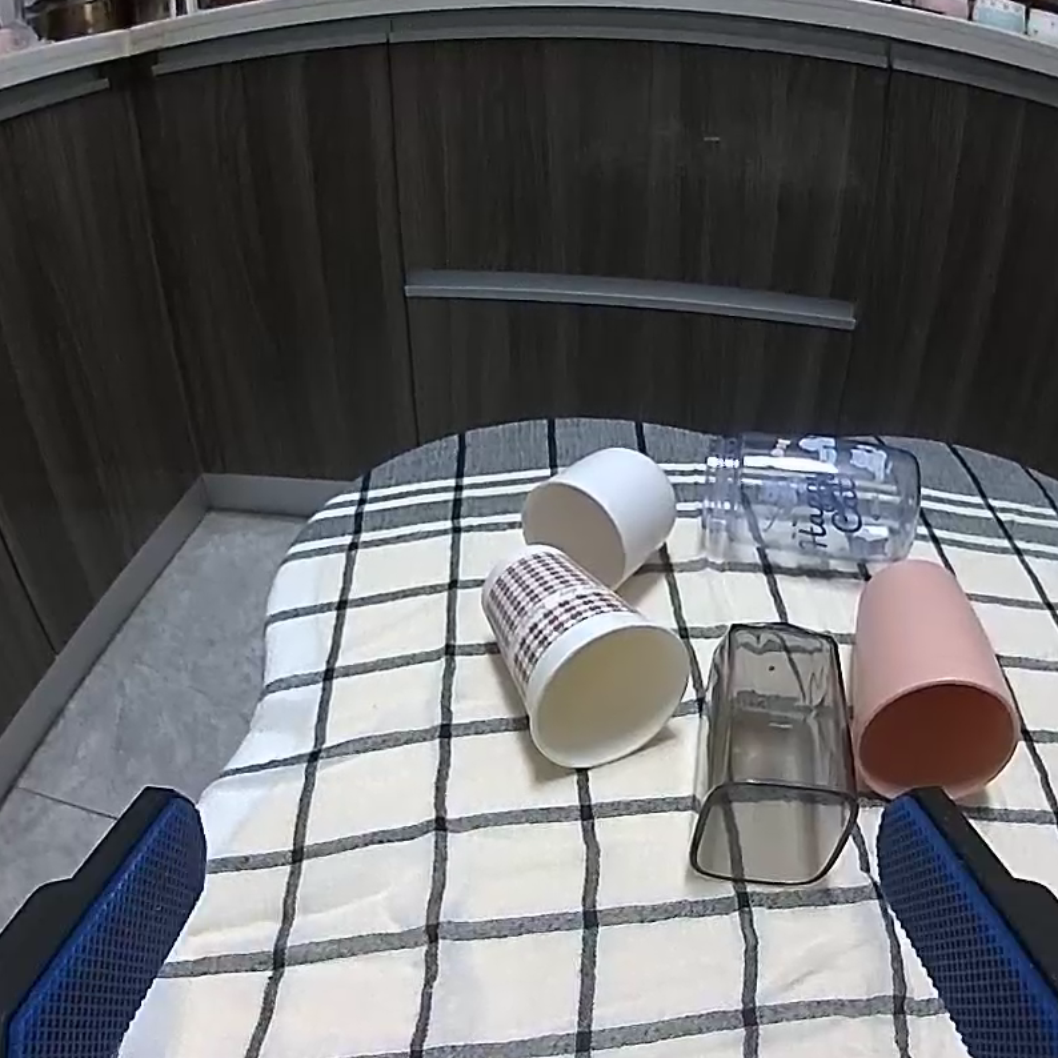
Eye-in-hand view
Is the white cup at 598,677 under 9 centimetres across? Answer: Yes.
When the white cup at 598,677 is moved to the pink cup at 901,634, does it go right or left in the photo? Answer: Right.
